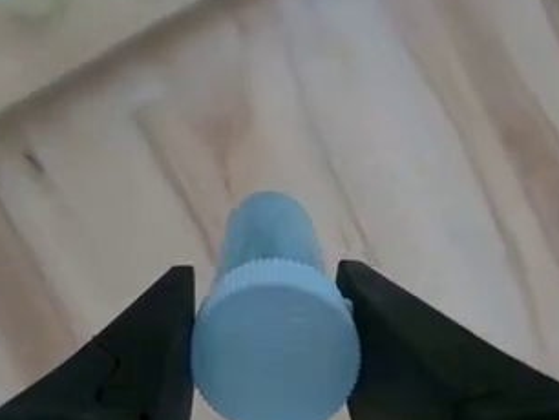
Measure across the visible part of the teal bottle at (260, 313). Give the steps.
Real span ≈ 2.2 cm
Edges: (198, 313), (351, 313)
Apparent span = 351 - 198 = 153 px
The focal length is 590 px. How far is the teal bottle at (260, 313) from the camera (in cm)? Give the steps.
Depth = focal length * real span / apparent span = 590 * 2.2 / 153 = 8.5 cm
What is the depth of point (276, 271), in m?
0.086
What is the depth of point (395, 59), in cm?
28.3
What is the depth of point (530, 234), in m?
0.291
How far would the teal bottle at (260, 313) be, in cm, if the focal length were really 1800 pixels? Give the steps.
Depth = focal length * real span / apparent span = 1800 * 2.2 / 153 = 25.9 cm
